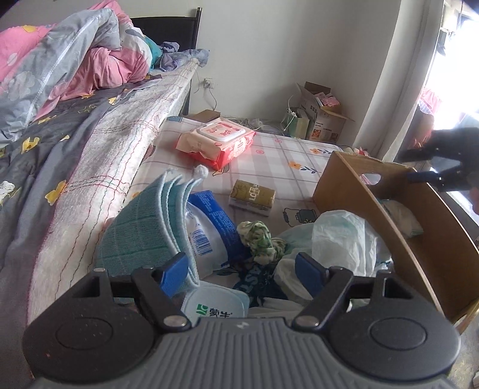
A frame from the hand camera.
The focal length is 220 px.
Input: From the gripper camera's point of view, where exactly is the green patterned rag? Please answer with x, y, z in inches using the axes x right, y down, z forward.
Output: 0.9, 1.7, 10.4
